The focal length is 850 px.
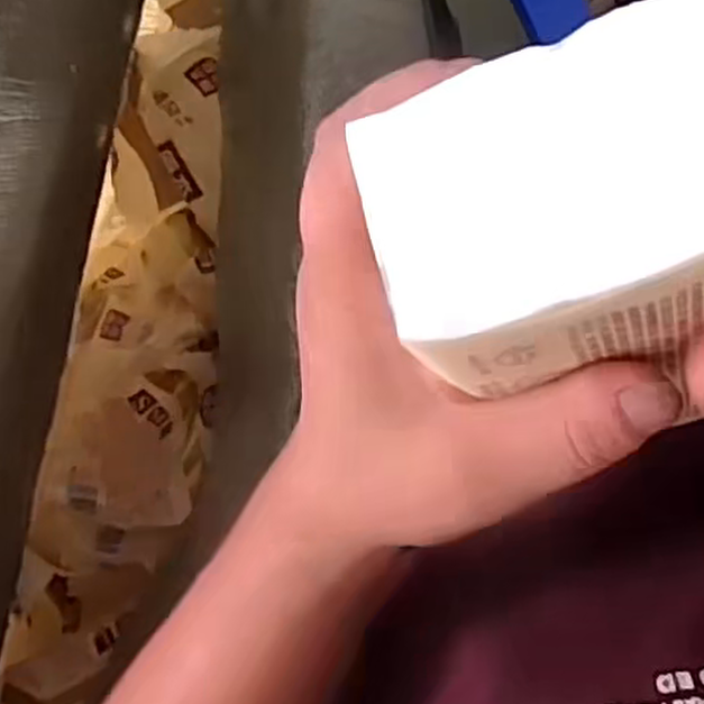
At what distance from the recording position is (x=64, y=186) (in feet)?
1.230

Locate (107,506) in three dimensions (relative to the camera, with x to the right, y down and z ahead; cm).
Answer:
(-13.4, 8.2, 49.5)

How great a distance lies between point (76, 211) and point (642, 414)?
0.318 m

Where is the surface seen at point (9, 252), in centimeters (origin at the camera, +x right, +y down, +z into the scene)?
(-13.2, -4.1, 33.1)

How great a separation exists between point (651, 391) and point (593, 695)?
0.256 ft

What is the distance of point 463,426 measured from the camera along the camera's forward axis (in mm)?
181

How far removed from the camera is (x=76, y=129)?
37.2 cm

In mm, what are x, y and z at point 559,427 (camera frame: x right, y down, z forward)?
(42, 14, 172)

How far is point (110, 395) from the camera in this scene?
1.813ft

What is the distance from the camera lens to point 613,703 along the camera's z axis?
198mm

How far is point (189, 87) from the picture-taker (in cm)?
43.5

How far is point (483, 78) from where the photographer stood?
0.508 feet

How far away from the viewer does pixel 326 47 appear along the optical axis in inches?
14.24

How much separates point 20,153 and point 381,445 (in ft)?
0.705

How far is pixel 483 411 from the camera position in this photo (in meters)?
0.179
